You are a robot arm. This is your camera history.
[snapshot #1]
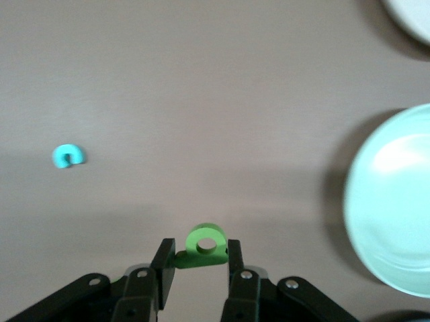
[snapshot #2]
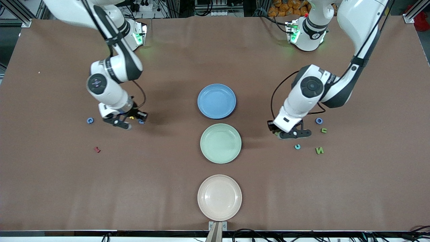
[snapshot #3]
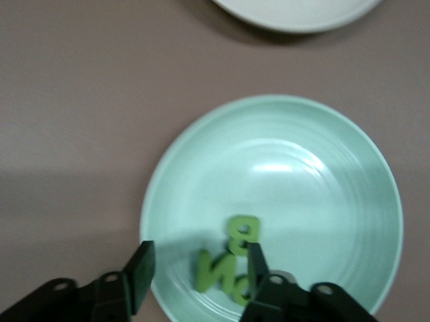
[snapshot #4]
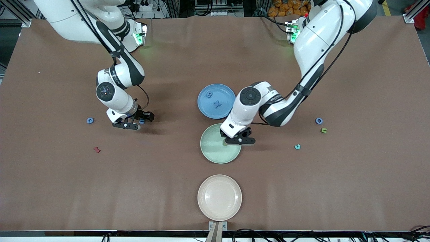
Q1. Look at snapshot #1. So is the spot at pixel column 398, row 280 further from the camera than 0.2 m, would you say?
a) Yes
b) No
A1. a

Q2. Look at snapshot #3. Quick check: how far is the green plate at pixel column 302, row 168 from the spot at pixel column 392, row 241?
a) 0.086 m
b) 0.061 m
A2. a

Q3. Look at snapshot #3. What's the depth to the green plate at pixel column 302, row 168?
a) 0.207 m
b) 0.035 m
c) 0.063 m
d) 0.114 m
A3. a

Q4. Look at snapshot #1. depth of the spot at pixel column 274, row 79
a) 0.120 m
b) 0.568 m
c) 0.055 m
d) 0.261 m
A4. d

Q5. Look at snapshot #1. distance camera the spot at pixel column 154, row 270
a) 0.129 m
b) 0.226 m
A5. a

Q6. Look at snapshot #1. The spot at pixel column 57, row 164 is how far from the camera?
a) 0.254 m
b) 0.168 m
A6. a

